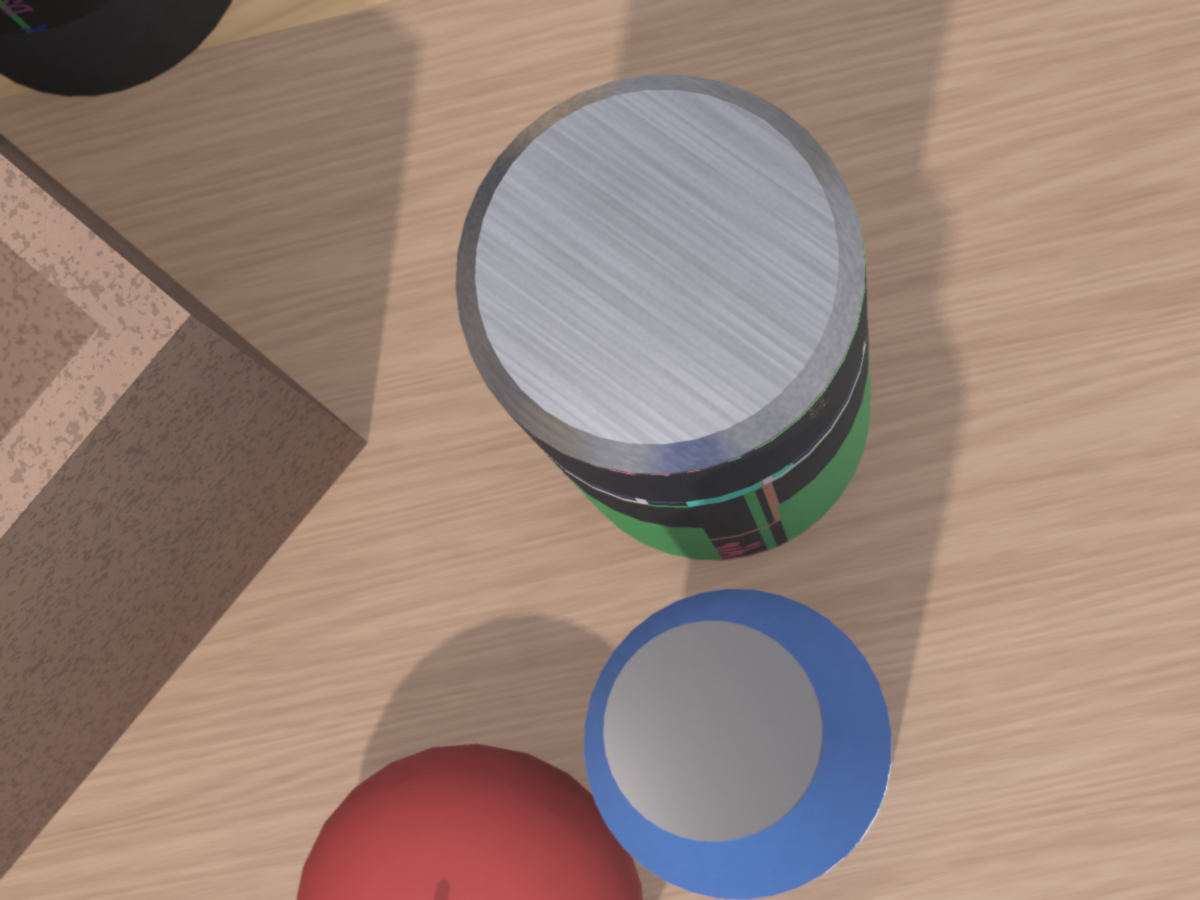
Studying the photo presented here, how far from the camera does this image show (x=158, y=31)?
46.4 cm

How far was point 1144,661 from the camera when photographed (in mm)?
429

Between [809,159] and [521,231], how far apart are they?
0.05 meters

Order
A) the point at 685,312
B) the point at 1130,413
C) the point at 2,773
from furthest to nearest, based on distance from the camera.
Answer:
1. the point at 1130,413
2. the point at 2,773
3. the point at 685,312

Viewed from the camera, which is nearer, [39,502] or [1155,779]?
[39,502]

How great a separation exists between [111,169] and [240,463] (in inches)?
4.25

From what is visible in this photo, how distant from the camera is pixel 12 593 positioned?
35.8cm

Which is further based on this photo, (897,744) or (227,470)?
(897,744)

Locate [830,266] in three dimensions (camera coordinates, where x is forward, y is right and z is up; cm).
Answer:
(32.7, 3.6, 2.9)

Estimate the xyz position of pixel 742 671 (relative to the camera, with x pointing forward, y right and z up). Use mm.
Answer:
(287, 20, -30)

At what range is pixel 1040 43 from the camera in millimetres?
454

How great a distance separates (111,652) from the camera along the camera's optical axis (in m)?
0.42

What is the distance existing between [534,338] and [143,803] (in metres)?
0.18

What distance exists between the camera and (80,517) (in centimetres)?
36.0

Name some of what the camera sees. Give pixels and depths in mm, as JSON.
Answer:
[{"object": "bottle", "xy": [738, 744], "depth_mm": 285}]

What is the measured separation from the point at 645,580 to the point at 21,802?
13.7cm

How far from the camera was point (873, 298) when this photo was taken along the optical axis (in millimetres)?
450

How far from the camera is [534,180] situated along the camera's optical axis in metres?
0.34
